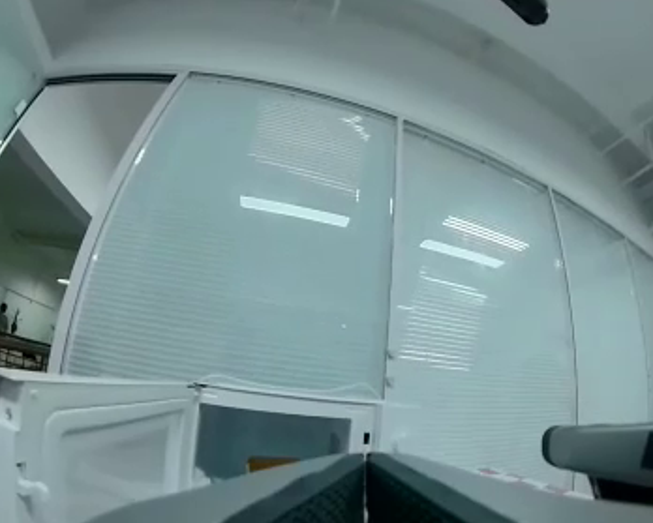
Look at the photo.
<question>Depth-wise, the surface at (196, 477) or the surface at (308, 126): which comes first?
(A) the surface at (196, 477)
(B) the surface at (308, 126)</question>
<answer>A</answer>
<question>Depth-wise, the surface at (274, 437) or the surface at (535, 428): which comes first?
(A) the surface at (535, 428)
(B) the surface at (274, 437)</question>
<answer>B</answer>
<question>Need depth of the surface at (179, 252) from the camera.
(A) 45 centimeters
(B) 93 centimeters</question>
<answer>B</answer>
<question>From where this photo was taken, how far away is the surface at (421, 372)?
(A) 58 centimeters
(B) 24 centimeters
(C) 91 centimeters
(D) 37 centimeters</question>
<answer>C</answer>
